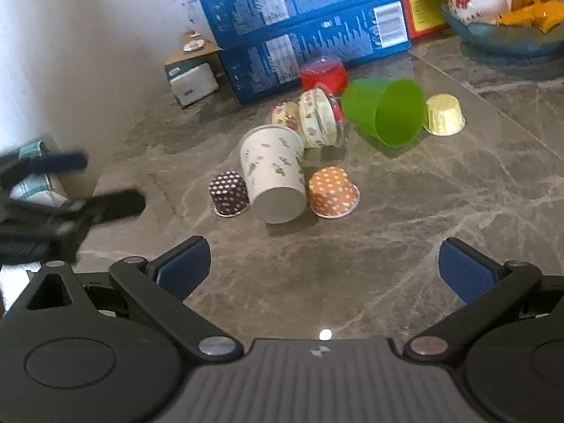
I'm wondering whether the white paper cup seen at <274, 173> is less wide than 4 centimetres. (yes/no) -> No
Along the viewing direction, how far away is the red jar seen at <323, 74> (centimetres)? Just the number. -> 43.1
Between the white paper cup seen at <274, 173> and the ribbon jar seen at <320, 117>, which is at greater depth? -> ribbon jar
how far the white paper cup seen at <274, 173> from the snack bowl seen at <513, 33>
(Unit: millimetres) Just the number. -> 351
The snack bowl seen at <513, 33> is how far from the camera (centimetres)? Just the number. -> 40.8
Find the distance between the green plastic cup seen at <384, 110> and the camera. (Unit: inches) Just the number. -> 14.7
